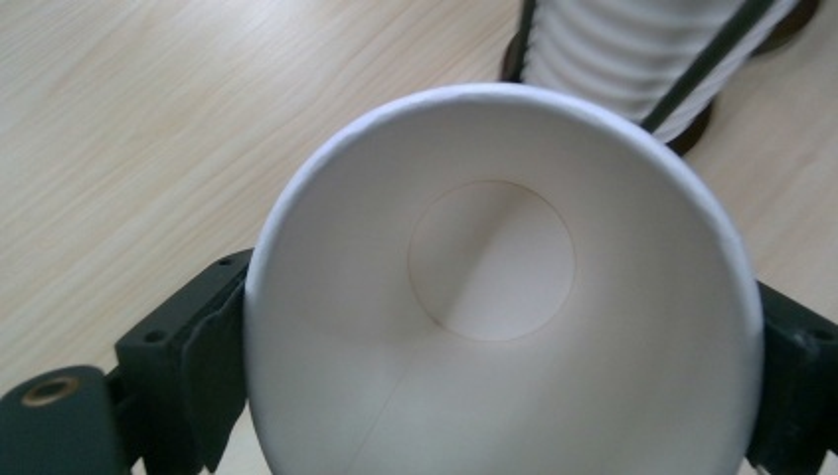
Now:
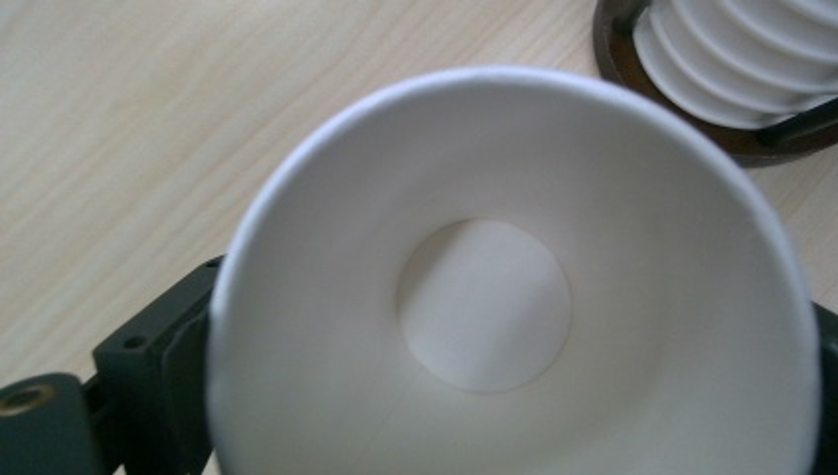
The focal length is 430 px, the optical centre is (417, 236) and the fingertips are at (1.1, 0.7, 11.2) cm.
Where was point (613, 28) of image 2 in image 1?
[516, 64]
